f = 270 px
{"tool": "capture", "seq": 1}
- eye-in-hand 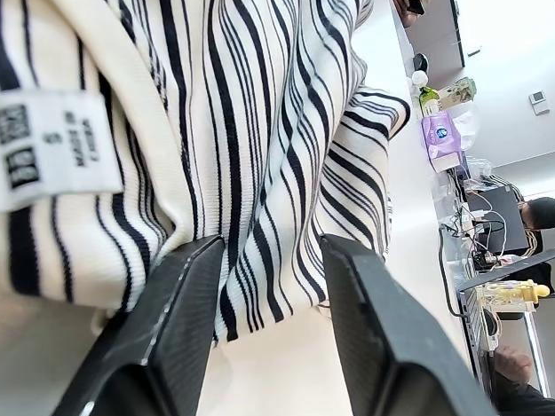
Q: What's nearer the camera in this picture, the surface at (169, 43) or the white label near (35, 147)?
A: white label near (35, 147)
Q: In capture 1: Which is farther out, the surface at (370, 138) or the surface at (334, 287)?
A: surface at (370, 138)
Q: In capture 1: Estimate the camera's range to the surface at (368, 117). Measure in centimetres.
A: 15.6
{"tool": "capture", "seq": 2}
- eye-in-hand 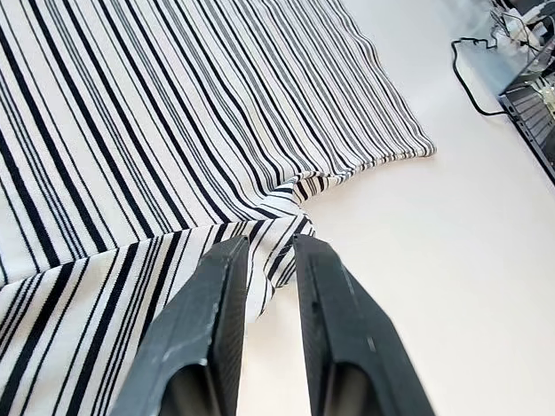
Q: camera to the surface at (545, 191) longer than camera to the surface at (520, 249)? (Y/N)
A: Y
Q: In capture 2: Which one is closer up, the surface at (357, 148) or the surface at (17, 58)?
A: surface at (17, 58)
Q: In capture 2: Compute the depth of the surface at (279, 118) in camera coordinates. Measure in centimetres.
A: 22.7
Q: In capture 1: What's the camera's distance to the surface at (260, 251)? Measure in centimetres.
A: 10.4
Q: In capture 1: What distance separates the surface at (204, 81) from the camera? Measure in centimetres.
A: 10.1
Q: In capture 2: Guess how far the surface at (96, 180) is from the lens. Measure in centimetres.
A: 13.8
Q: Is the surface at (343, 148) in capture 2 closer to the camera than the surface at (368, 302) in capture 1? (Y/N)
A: N
